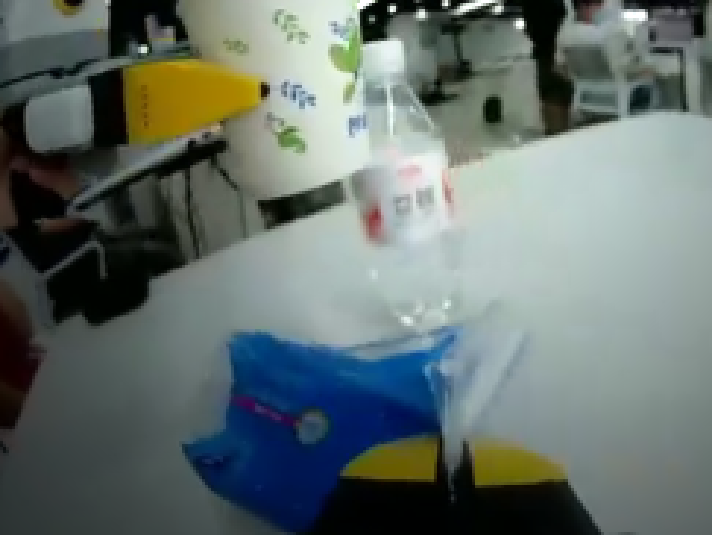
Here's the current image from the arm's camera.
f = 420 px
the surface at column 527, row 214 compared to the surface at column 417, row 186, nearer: the surface at column 417, row 186
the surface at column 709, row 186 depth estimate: 33.1 centimeters
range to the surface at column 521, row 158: 55.4 centimeters
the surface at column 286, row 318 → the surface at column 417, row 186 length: 15.8 centimeters
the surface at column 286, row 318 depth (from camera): 32.7 centimeters
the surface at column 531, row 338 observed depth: 22.8 centimeters
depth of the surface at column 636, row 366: 17.9 centimeters
